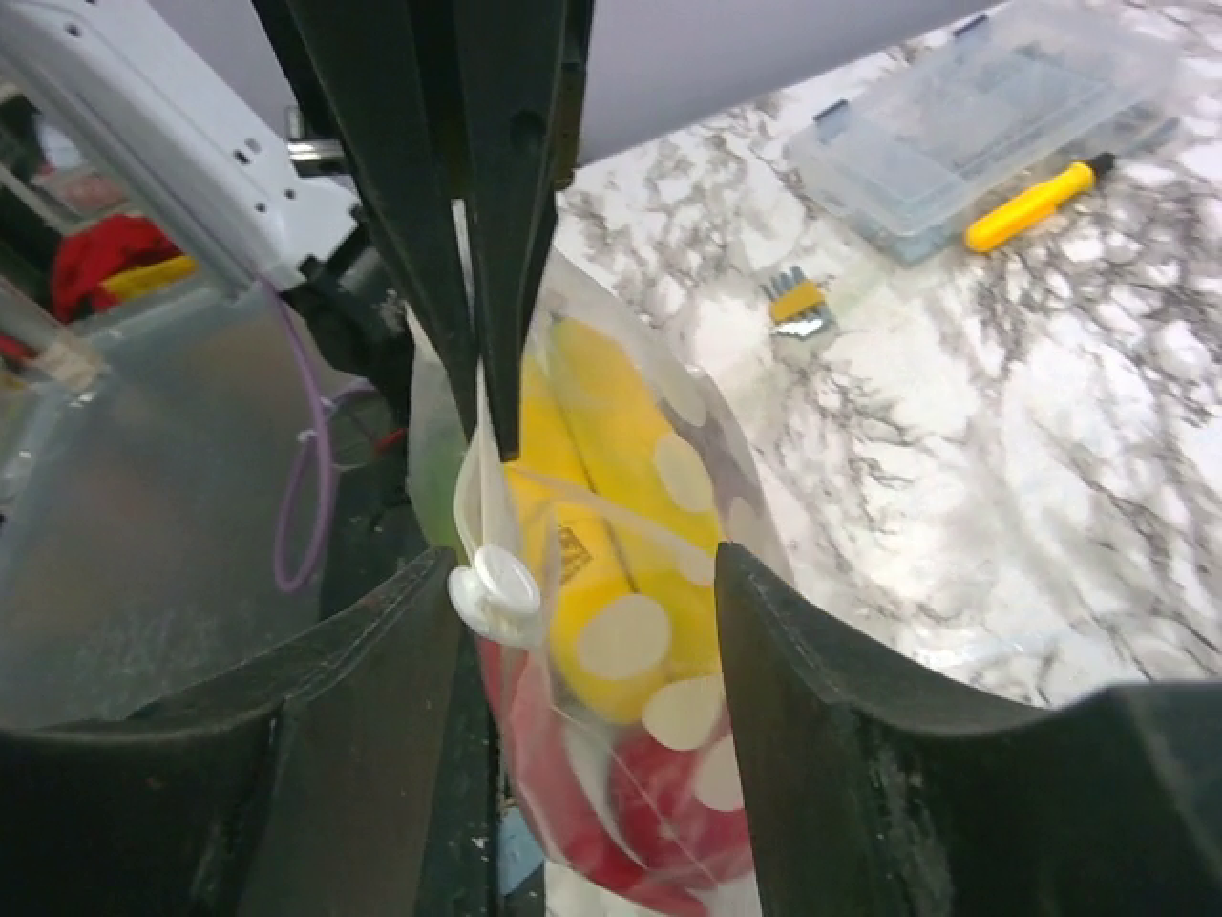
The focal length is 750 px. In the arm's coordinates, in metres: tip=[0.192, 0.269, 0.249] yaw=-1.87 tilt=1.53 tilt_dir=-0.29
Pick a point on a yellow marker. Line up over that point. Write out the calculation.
Yellow marker: at (1041, 199)
Going straight down, the gripper lands at: (776, 821)
Gap right in the image ~ 0.214 m
Gap up in the image ~ 0.327 m
Image right, in the arm's axes = (cos(yaw), sin(yaw)) = (cos(-1.87), sin(-1.87)) = (-0.295, -0.956)
Image up, in the arm's axes = (-sin(yaw), cos(yaw)) = (0.956, -0.295)
Move = gap right * image right + gap up * image up = 0.214 * (-0.295, -0.956) + 0.327 * (0.956, -0.295) = (0.249, -0.301) m
Target = tip + move = (0.192, 0.269) + (0.249, -0.301) = (0.441, -0.032) m
Length of the move = sqrt(0.249**2 + (-0.301)**2) = 0.391 m
Already lined up (within 0.02 m)? 0.391 >= 0.02, so no
